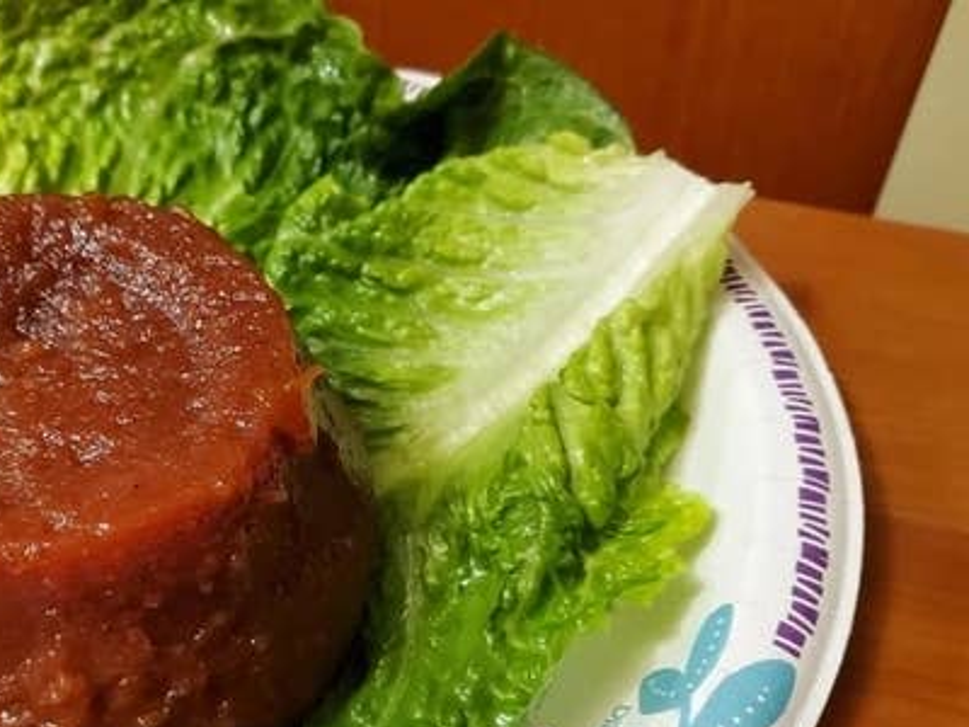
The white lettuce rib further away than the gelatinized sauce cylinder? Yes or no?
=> Yes
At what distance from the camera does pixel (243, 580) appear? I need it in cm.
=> 37.7
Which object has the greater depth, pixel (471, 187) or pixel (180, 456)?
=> pixel (471, 187)
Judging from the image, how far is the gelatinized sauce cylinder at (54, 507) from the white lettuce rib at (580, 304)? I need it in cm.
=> 13.1
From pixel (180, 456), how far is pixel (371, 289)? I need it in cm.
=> 10.3
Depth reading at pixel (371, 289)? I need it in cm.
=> 46.5
